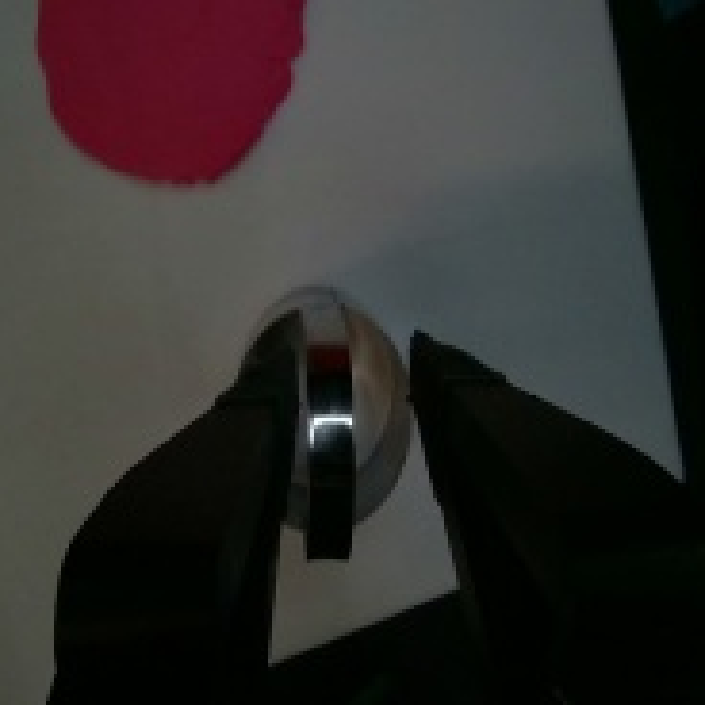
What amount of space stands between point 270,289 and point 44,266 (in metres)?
0.075

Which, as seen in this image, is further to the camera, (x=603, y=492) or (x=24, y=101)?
(x=24, y=101)

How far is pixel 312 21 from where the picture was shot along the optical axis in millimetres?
190

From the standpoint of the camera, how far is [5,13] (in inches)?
7.02

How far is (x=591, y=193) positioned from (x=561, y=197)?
0.011 m

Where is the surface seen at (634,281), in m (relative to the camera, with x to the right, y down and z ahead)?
(0.100, -0.019, 0.217)

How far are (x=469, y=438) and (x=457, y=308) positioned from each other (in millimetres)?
106

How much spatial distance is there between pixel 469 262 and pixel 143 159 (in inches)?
4.42

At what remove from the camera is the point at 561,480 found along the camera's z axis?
0.086 m

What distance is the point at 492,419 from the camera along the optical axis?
0.336ft

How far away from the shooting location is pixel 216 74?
0.618 feet

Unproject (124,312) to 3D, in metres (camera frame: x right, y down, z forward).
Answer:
(-0.076, -0.010, 0.197)

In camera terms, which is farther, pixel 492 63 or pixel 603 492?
pixel 492 63

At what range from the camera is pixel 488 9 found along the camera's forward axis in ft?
0.642

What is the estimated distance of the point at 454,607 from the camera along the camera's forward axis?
0.233 metres

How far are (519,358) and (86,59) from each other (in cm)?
16.4

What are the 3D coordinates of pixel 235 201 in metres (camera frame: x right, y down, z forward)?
(-0.039, -0.038, 0.196)

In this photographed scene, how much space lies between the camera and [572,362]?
218 mm

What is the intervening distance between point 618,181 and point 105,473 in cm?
19.4

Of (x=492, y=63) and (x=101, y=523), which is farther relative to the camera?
(x=492, y=63)

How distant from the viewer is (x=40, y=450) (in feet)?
0.658
